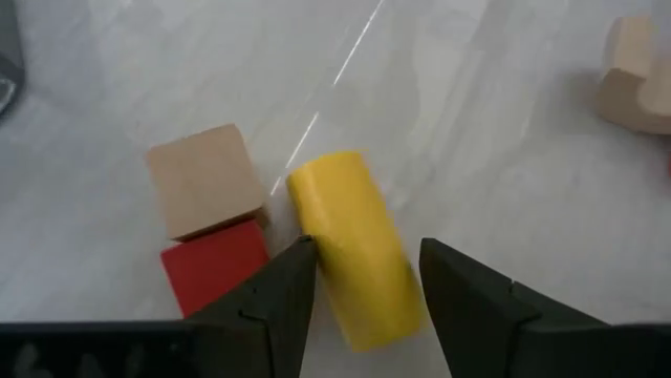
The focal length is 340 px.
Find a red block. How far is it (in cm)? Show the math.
Location: (215, 267)
Edge pixels: (171, 284), (265, 245)
Apparent size = √((265 − 171)² + (284 − 245)²) = 102 px
True size ≈ 2.8 cm
Distance = focal length × true size ÷ apparent size = 340 × 2.8 ÷ 102 = 9.3 cm
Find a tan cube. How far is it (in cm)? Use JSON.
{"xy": [204, 194], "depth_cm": 9.9}
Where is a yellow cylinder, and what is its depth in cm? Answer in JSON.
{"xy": [352, 261], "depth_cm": 10.3}
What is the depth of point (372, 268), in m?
0.103
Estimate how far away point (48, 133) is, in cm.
13.0
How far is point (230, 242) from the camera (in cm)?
9.9
